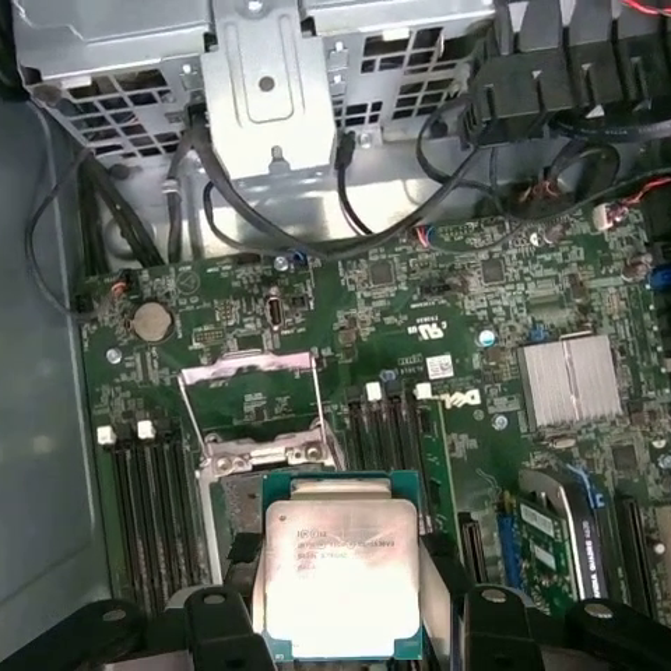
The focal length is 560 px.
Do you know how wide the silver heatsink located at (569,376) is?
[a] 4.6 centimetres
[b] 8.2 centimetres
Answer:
a
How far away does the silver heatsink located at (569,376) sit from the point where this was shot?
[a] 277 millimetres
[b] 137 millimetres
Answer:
a
